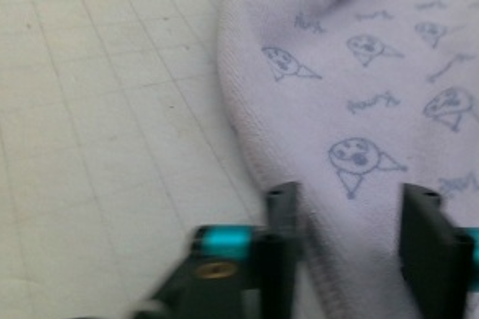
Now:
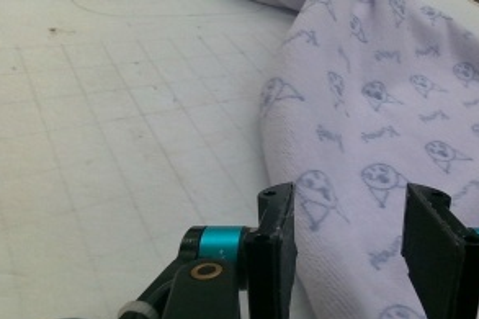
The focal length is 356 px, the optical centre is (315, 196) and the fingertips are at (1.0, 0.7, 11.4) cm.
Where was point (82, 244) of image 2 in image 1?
[106, 240]
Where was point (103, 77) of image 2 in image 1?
[129, 36]
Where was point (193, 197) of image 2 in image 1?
[235, 181]
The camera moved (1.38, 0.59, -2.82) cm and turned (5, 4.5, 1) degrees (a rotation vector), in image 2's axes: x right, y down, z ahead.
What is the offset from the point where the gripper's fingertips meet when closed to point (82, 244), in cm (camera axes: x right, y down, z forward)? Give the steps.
Same point in image 1: (106, 240)
Lens distortion: small
Without the rotation = (106, 240) rotated by (-5, -4.5, -1) degrees = (64, 279)
Parallax in y = 279 - 244 = 35 px
Pixels from centre = 279 - 196 = 83 px
Depth = (focal length * move down - pixels from centre * move ahead) / parallax = (356 * 0.59 - 83 * (-2.82)) / 35 = (210.04 - (-234.06)) / 35 = 444.1 / 35 = 12.7 cm
Right of the camera = (x - centre x) * depth / focal length = (82 - 315) * 12.7 / 356 = -8.3 cm
Down from the camera = (y - centre y) * depth / focal length = (244 - 196) * 12.7 / 356 = 1.7 cm
Offset = (right, down, depth) - fingertips = (-8.3, 1.7, 12.7) - (1.0, 0.7, 11.4) = (-9.3, 1.0, 1.3) cm
If I closed now, would that point be between the fingertips? no
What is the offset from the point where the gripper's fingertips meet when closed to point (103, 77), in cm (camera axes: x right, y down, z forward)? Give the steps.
Same point in image 1: (129, 36)
Lens distortion: small
Without the rotation = (129, 36) rotated by (-5, -4.5, -1) degrees = (97, 69)
Parallax in y = 69 - 77 = -8 px, too small to triangulate
Estimated depth ≈ 18.5 cm
Right of the camera = (x - centre x) * depth / focal length = (103 - 315) * 18.5 / 356 = -11.0 cm
Down from the camera = (y - centre y) * depth / focal length = (77 - 196) * 18.5 / 356 = -6.2 cm
Offset = (right, down, depth) - fingertips = (-11.0, -6.2, 18.5) - (1.0, 0.7, 11.4) = (-12.0, -6.9, 7.1) cm
If I closed now, would that point be between the fingertips? no
